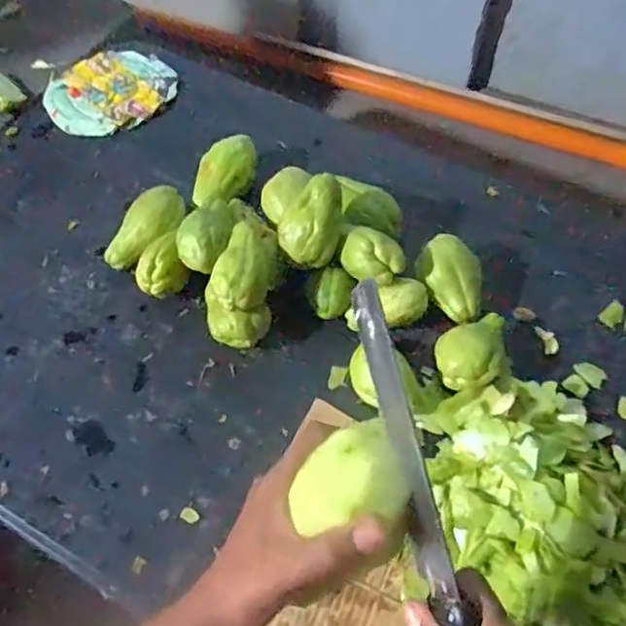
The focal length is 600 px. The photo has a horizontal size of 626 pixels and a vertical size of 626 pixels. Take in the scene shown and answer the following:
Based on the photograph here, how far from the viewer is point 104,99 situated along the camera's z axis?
1.015 meters

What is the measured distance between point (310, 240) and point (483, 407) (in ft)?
0.927

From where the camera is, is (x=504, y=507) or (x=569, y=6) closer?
(x=504, y=507)

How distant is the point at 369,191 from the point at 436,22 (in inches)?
44.45

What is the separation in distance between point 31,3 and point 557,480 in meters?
1.333

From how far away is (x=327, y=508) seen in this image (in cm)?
33.2

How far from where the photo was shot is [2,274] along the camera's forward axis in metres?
0.828

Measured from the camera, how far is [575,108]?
1.649 m

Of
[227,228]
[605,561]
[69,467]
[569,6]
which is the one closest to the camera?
[605,561]

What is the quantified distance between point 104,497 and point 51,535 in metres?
0.063

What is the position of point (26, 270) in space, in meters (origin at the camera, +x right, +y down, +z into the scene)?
(-0.399, -0.059, 0.831)

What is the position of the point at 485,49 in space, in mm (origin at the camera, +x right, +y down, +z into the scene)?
(488, -746, 1684)

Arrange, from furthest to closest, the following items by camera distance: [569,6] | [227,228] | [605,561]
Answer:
1. [569,6]
2. [227,228]
3. [605,561]

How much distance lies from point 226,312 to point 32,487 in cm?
28.9

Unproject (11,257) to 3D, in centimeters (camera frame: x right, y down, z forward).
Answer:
(-43.1, -8.0, 85.0)

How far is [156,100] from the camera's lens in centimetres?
102.7

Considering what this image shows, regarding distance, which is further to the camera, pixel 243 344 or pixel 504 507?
pixel 243 344

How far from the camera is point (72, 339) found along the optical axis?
30.36 inches

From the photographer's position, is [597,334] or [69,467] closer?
[69,467]

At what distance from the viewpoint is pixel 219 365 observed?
0.743 metres

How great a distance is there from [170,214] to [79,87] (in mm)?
387

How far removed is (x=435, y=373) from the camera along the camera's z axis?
736mm

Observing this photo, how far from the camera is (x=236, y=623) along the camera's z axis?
1.069ft
